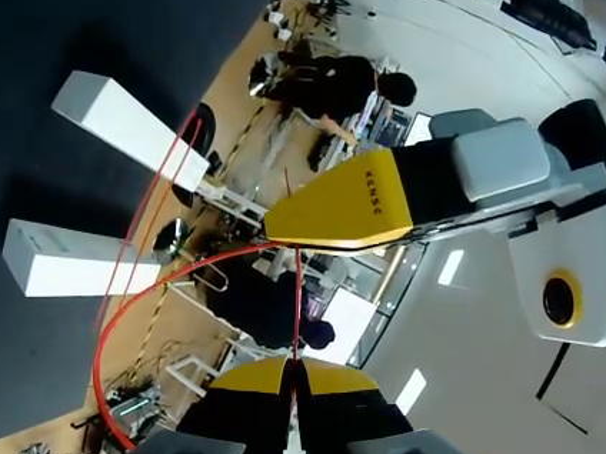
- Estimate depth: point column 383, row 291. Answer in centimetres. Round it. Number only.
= 623
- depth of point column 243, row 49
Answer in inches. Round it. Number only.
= 66
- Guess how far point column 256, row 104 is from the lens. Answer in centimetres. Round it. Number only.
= 219
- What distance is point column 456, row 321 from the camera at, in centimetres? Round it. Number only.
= 324
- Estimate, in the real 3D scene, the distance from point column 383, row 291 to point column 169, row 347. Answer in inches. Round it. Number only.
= 187
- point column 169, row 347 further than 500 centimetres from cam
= No
